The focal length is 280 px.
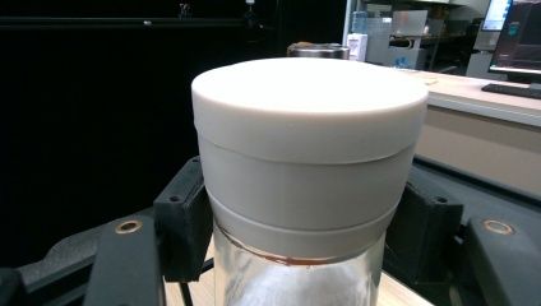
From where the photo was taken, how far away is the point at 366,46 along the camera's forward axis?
14.049ft

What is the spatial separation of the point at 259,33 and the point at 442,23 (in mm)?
4439

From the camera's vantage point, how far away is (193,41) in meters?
1.27

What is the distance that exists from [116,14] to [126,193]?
2.554 ft

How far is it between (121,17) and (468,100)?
5.058 ft

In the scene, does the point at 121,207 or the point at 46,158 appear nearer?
the point at 46,158

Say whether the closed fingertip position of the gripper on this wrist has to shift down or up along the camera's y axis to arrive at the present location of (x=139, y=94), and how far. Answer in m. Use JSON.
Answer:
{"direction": "up", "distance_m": 0.260}

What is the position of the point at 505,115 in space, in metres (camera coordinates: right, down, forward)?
(1.020, -0.163, 1.192)

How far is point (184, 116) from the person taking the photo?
1.39m

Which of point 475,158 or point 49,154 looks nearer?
point 49,154

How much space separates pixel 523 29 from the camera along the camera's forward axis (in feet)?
4.59

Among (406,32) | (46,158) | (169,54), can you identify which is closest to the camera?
(46,158)

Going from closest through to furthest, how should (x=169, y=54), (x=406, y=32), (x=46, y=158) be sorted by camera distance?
(x=46, y=158)
(x=169, y=54)
(x=406, y=32)

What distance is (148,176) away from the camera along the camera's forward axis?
1373 millimetres

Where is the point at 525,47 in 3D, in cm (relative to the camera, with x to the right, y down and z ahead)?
(129.7, -53.6, 140.7)

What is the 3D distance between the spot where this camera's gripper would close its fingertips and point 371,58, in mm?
4748

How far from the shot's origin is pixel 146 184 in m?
1.38

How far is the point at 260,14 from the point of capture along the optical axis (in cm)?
133.2

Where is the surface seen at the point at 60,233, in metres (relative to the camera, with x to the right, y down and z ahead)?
(-0.899, 0.348, 1.180)

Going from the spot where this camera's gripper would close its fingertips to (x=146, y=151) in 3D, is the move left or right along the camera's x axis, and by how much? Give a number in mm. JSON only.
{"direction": "left", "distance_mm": 600}

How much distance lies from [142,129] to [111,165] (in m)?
0.21

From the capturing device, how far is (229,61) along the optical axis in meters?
1.43

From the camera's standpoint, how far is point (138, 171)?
1327mm

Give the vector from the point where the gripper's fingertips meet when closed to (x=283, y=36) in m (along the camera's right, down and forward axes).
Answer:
(0.056, -0.563, 1.209)

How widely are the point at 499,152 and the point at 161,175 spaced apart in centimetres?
162.4

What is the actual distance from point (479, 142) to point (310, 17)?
100.8 centimetres

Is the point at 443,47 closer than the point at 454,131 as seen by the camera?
No
